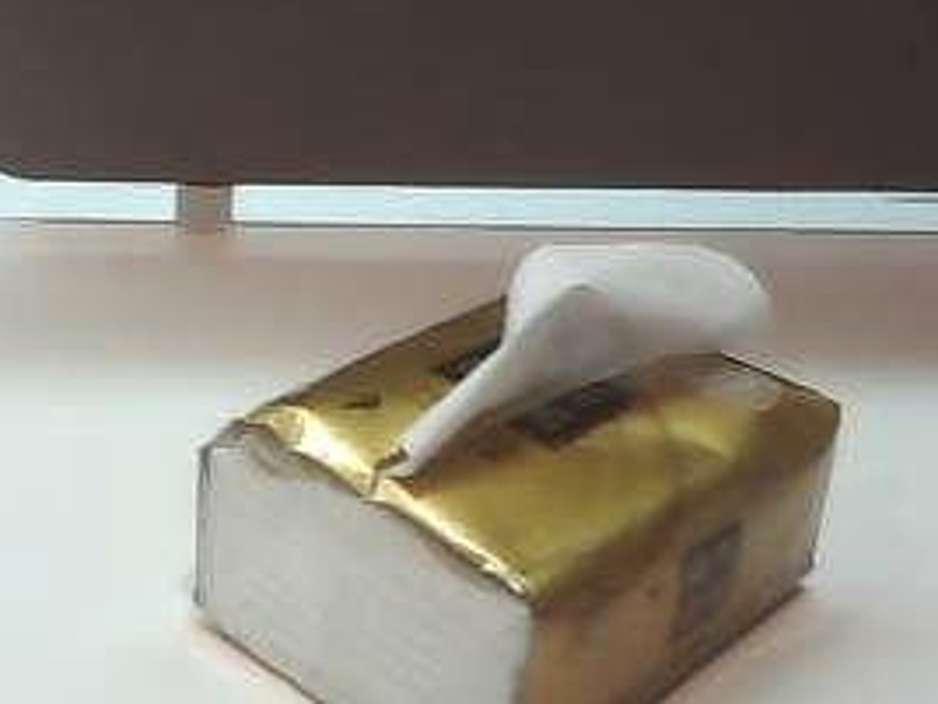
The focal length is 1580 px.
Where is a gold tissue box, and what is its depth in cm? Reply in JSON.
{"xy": [502, 604], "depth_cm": 32.6}
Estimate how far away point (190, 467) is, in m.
0.47
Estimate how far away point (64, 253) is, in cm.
60.8
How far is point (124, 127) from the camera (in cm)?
60.4
